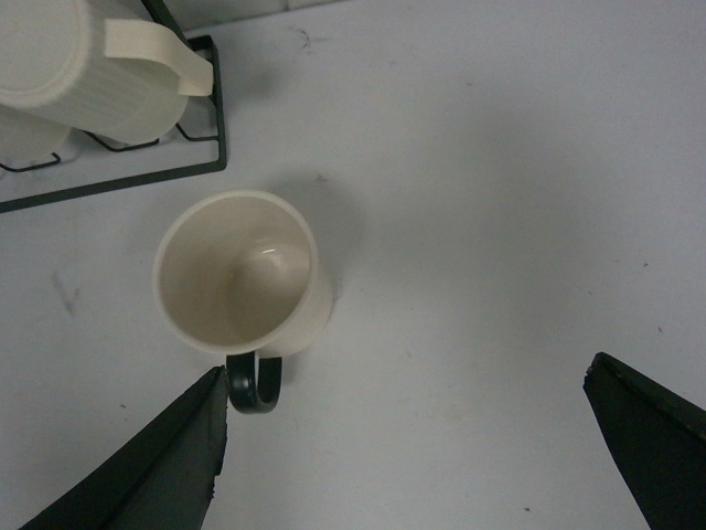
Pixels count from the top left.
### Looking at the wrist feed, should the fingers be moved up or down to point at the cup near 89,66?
Up

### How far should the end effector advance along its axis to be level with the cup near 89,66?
15.1 cm

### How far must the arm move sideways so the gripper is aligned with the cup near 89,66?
Left: 13.4 cm

